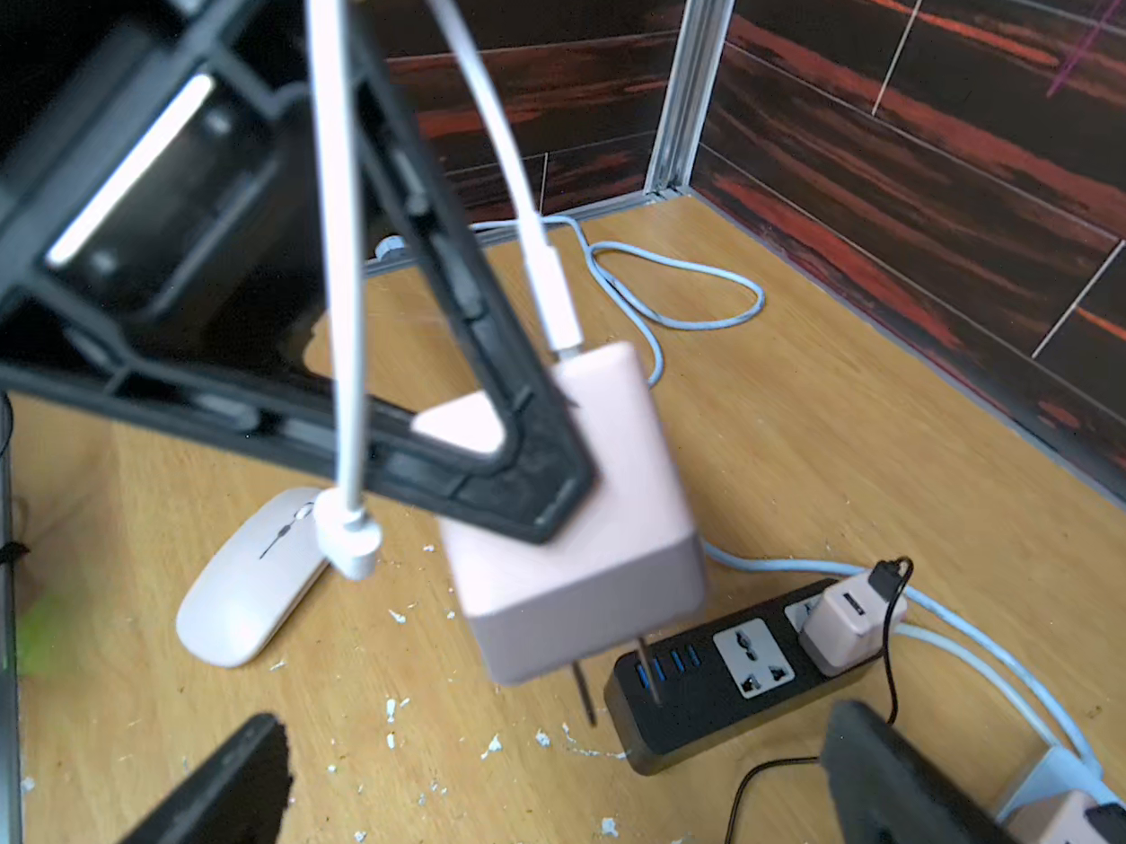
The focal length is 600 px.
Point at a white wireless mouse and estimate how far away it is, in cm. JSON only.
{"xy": [249, 589], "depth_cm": 33.9}
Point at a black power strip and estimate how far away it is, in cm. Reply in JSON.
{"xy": [734, 672], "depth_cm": 32.4}
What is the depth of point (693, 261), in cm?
65.4
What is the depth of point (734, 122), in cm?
71.0
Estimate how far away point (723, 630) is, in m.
0.340
